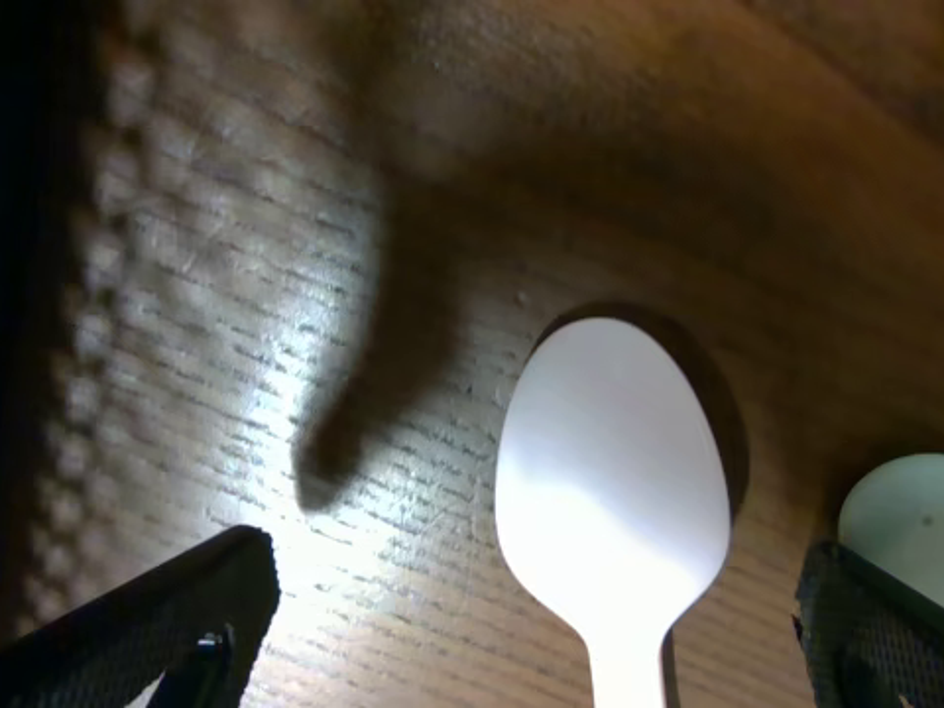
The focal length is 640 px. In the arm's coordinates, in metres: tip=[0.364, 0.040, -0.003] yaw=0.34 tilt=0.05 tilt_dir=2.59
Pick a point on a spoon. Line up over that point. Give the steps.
Spoon: at (612, 498)
Spot straight below the gripper: (530, 566)
Error right in the picture ≈ 0.012 m
Error up in the picture ≈ 0.014 m
Picture right, in the arm's axes = (cos(yaw), sin(yaw)) = (cos(0.34), sin(0.34)) = (0.943, 0.333)
Picture up, in the arm's axes = (-sin(yaw), cos(yaw)) = (-0.333, 0.943)
Move = error right × picture right + error up × picture up = 0.012 × (0.943, 0.333) + 0.014 × (-0.333, 0.943) = (0.007, 0.017) m
Target = tip + move = (0.364, 0.040) + (0.007, 0.017) = (0.371, 0.057) m
Distance to move = √(0.007² + 0.017²) = 0.018 m
Already lined up (within 0.02 m)? 0.018 < 0.02, so yes
